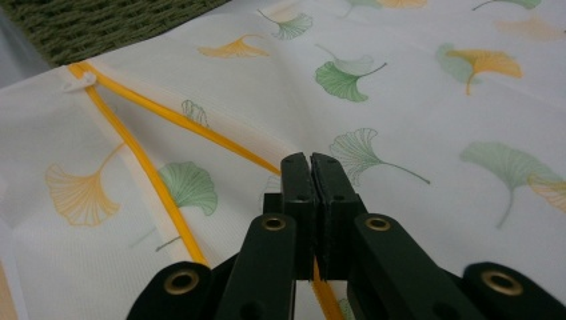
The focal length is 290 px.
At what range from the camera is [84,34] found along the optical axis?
0.827 ft

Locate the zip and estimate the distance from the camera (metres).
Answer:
(143, 166), 0.189 metres

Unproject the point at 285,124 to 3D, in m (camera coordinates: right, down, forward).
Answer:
(0.002, -0.024, 0.199)

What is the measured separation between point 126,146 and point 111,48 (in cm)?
12.9

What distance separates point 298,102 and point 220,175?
0.082 m

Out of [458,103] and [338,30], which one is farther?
[338,30]

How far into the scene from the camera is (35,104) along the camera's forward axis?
0.788ft

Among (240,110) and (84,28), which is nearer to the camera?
(240,110)

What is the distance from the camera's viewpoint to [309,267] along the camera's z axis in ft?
0.262

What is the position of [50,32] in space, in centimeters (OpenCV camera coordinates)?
(-19.1, -10.5, 23.7)

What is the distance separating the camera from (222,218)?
0.163 meters

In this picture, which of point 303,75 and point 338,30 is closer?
point 303,75

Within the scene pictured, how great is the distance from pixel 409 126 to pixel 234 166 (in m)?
0.119

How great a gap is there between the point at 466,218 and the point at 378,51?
156mm

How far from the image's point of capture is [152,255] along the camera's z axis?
153mm

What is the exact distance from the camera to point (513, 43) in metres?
0.236

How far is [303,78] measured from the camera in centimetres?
23.2

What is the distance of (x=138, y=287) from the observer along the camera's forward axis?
0.471 ft
